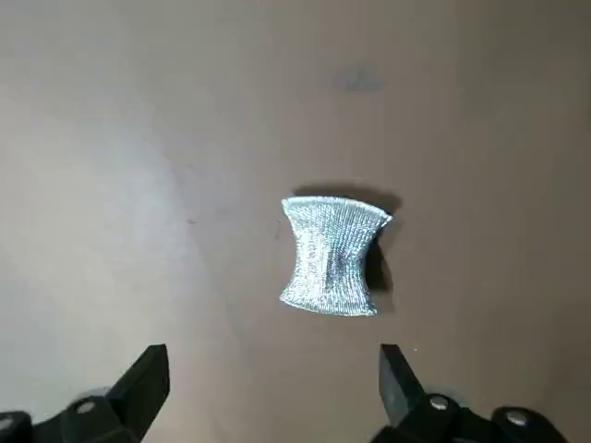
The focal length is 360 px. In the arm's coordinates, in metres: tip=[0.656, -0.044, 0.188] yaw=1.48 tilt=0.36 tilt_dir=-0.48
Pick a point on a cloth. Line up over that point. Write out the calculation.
Cloth: pixel (332, 256)
Where the gripper would land: (315, 197)
Offset right in the image ≈ 0.018 m
Offset up in the image ≈ -0.057 m
Image right, in the arm's axes = (cos(yaw), sin(yaw)) = (cos(1.48), sin(1.48)) = (0.091, 0.996)
Image up, in the arm's axes = (-sin(yaw), cos(yaw)) = (-0.996, 0.091)
Move = offset right * image right + offset up * image up = 0.018 * (0.091, 0.996) + (-0.057) * (-0.996, 0.091) = (0.058, 0.013) m
Goal = tip + move = (0.656, -0.044) + (0.058, 0.013) = (0.714, -0.031) m
Length of the move = sqrt(0.058^2 + 0.013^2) = 0.059 m
Lined up to begin with (within 0.02 m)? 0.059 >= 0.02, so no
